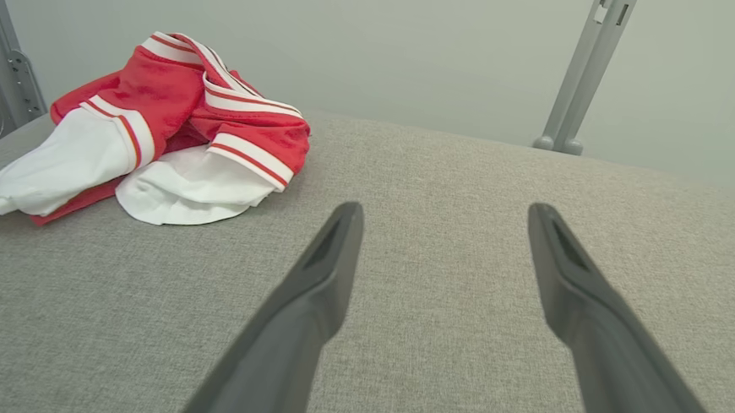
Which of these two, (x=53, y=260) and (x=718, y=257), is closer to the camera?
(x=53, y=260)

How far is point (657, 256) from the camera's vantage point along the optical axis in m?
0.302

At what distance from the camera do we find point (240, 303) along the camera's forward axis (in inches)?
9.59

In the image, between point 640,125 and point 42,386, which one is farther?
point 640,125

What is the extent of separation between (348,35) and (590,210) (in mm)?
477

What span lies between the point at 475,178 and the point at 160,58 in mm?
270

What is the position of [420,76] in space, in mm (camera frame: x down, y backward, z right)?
(-220, -682, 89)

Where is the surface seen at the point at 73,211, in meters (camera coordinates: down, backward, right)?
(0.003, -0.289, -0.186)

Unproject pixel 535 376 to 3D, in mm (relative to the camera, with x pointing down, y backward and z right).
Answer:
(95, -220, 93)

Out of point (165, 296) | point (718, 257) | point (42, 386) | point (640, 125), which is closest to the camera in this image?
point (42, 386)

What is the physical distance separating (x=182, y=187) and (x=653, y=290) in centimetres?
33.8

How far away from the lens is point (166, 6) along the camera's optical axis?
0.663 metres

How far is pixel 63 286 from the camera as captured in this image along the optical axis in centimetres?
24.6

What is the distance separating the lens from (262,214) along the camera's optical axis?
298 millimetres

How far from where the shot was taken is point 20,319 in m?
0.230

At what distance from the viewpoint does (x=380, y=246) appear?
284mm

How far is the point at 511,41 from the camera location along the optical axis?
2.065ft

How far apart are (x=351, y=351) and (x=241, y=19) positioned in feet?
1.972

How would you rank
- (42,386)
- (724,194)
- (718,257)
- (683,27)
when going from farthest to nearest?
(683,27)
(724,194)
(718,257)
(42,386)

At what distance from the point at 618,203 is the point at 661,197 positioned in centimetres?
7.2

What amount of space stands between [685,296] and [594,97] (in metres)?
0.506

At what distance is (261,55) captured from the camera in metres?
0.694

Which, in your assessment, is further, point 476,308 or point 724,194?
point 724,194
